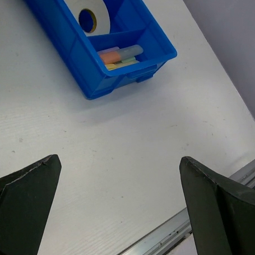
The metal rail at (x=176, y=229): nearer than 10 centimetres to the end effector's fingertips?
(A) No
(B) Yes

(A) No

